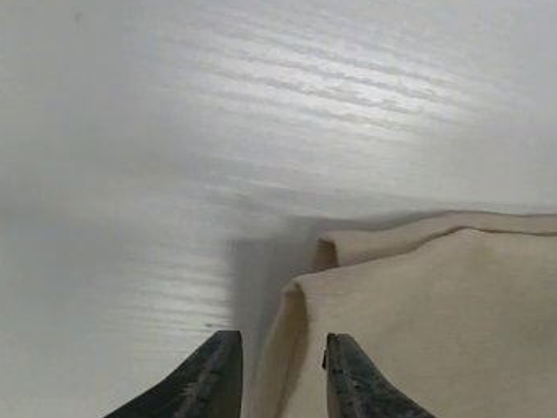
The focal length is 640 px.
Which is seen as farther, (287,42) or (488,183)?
(488,183)

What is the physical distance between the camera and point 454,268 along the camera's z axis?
231mm

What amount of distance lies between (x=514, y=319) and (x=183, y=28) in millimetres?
167

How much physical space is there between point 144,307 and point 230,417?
0.079 m

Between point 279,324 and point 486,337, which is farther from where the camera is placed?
point 486,337

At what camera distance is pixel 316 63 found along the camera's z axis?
0.199 meters

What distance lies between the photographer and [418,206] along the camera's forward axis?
22.5 centimetres

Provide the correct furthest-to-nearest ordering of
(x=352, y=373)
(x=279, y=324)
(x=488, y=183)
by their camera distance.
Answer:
(x=488, y=183)
(x=279, y=324)
(x=352, y=373)

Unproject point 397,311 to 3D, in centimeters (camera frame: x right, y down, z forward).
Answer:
(4.4, 3.8, 22.8)

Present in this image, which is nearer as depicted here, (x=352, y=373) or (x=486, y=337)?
(x=352, y=373)

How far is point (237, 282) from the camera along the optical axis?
0.685ft

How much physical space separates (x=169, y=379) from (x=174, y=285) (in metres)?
0.093

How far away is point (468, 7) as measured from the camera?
0.213 metres

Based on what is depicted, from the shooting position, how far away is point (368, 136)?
21.2 cm

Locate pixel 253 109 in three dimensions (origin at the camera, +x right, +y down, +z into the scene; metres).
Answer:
(-0.007, -0.030, 0.196)

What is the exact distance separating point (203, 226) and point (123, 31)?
60 mm

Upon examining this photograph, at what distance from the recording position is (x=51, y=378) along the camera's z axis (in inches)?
7.69

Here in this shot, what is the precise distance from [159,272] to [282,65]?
0.074 meters

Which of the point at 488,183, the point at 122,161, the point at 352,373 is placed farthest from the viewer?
the point at 488,183

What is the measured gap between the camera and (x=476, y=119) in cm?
22.5

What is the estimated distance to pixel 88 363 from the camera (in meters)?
0.198

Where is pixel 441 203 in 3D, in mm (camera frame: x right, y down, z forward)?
(59, -2, 229)

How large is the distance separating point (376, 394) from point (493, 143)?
0.155 m
